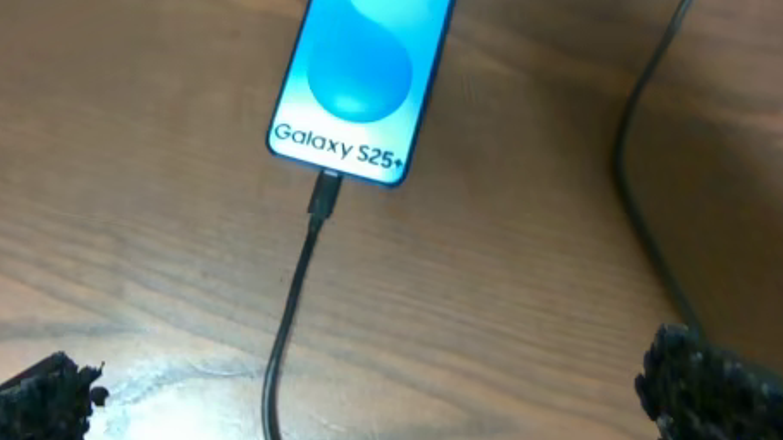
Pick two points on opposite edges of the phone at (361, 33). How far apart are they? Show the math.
Real span ≈ 7.4 cm
Endpoints: (304, 18), (439, 55)
Apparent span = √((439 - 304)² + (55 - 18)²) = 140 px
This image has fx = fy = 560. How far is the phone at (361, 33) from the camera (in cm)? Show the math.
Depth = focal length × real span / apparent span = 560 × 7.4 / 140 = 29.6 cm
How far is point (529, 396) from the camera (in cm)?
27.9
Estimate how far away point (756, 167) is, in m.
0.302
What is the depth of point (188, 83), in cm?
29.5
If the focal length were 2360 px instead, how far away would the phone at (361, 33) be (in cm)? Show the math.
Depth = focal length × real span / apparent span = 2360 × 7.4 / 140 = 124.7 cm
